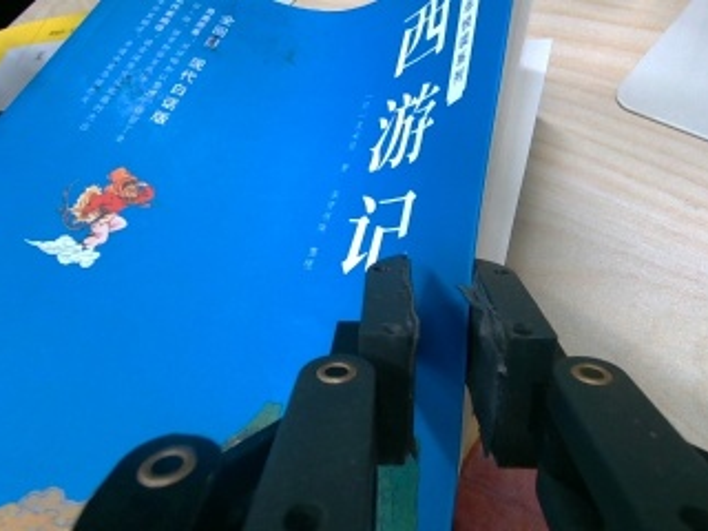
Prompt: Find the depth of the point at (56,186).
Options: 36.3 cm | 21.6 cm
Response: 21.6 cm

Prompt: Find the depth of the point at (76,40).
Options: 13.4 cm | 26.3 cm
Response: 26.3 cm

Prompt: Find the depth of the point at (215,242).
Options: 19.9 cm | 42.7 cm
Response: 19.9 cm

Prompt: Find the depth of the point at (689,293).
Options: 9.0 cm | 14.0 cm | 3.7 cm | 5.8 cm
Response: 14.0 cm

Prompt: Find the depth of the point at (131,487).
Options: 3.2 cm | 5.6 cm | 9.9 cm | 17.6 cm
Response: 5.6 cm

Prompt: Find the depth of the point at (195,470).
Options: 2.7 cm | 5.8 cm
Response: 5.8 cm

